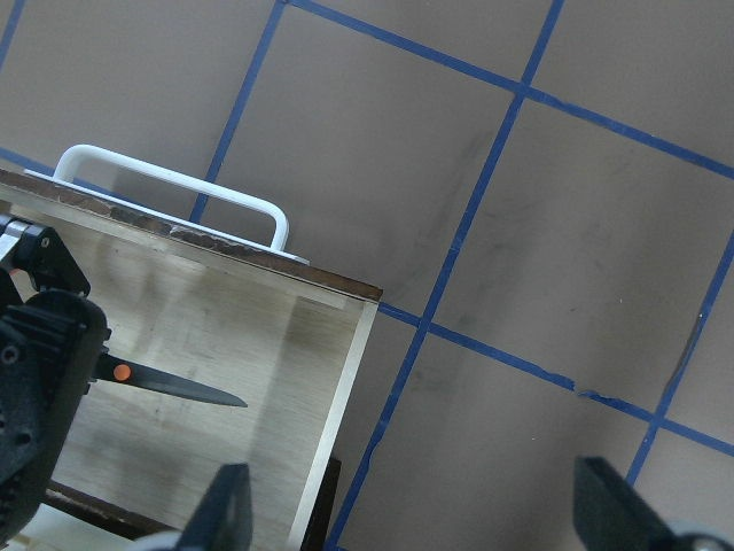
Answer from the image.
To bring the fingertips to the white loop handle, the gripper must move 218 millimeters left, 122 millimeters up and 222 millimeters forward.
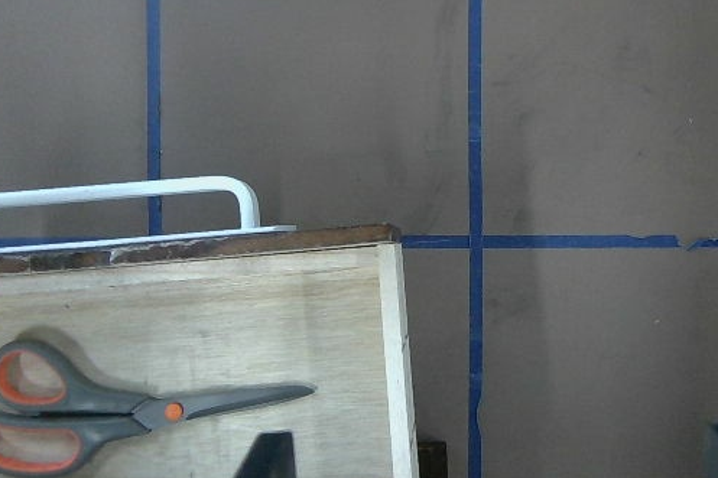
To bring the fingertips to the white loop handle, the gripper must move 145 millimeters left, 45 millimeters up and 212 millimeters forward.
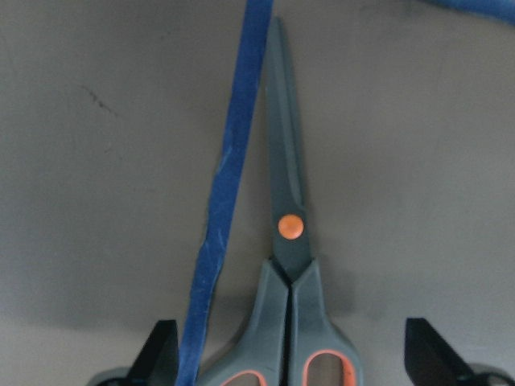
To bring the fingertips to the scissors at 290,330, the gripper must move 1 millimeter right, 1 millimeter down and 0 millimeters forward.
